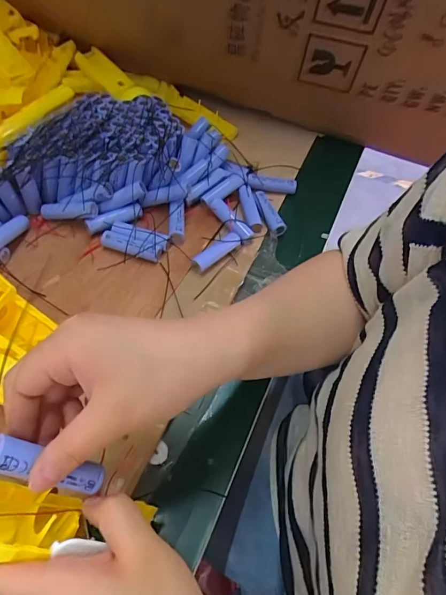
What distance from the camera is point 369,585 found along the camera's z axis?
214 mm

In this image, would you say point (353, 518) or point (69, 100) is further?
point (69, 100)

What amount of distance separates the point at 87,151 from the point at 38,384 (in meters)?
0.324

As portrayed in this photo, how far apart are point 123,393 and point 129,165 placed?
11.85 inches

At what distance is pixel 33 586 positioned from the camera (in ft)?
0.650

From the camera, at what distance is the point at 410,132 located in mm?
568

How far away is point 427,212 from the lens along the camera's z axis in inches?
10.05

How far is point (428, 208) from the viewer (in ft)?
0.833

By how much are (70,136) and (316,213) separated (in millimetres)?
315

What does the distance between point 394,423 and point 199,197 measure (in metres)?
0.360

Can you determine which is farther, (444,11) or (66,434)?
(444,11)

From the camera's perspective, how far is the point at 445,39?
458mm

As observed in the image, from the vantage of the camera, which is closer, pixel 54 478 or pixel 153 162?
pixel 54 478

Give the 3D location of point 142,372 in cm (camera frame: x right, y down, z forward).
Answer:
(-4.3, 4.0, 21.9)

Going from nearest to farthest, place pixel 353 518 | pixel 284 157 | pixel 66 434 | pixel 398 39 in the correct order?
1. pixel 66 434
2. pixel 353 518
3. pixel 398 39
4. pixel 284 157

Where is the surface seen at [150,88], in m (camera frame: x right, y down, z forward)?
(-0.117, -0.338, 0.663)

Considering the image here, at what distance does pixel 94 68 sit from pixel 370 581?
657 mm

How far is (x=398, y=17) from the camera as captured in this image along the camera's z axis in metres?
0.445

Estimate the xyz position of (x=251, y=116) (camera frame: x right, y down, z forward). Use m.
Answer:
(0.046, -0.288, 0.656)

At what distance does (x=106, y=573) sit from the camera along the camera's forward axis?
20.6cm

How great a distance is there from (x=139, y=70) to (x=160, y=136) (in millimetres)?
204

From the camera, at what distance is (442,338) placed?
0.216m

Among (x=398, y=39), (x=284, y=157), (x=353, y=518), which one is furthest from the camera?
(x=284, y=157)
